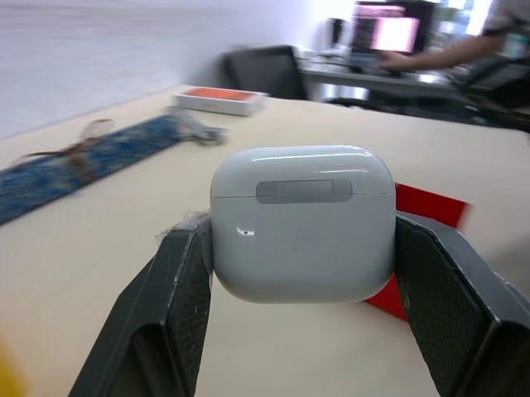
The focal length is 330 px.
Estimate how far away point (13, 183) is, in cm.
35.3
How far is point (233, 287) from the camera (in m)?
0.09
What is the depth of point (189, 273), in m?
0.07
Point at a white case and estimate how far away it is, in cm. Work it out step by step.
Location: (304, 214)
Edge pixels: (212, 225), (394, 222)
Size in the image = √((394 − 212)² + (225 − 222)²) = 182 px
Real size ≈ 5.1 cm
Distance from the camera = focal length × real size / size in the image = 330 × 5.1 / 182 = 9.2 cm
